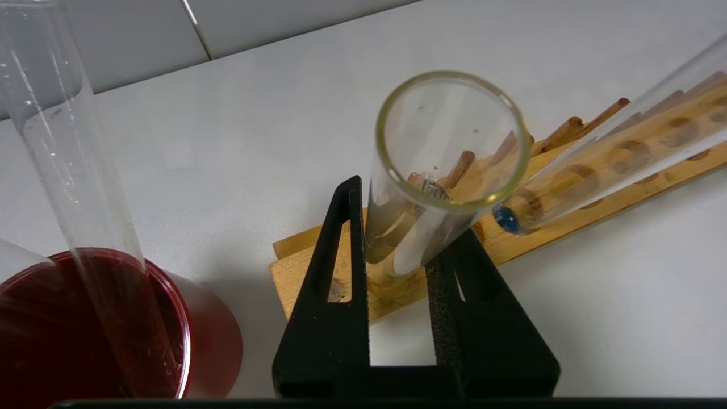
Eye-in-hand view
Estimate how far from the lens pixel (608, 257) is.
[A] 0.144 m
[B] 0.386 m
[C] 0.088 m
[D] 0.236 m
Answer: [D] 0.236 m
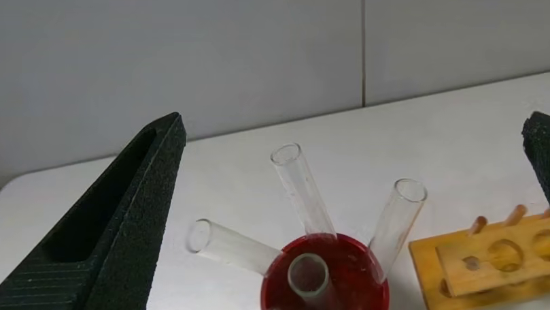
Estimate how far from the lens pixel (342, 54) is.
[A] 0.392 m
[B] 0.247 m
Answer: [A] 0.392 m
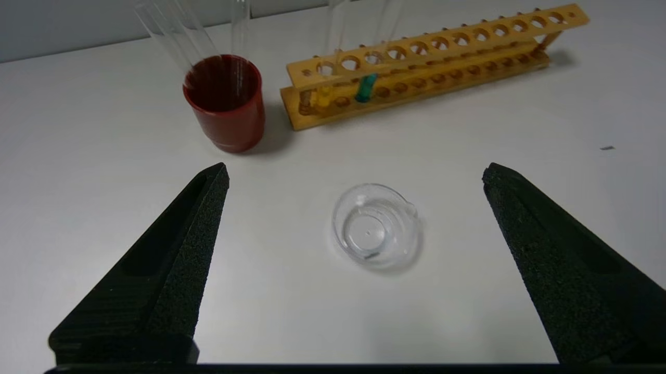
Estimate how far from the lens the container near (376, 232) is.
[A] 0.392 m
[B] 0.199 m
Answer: [A] 0.392 m
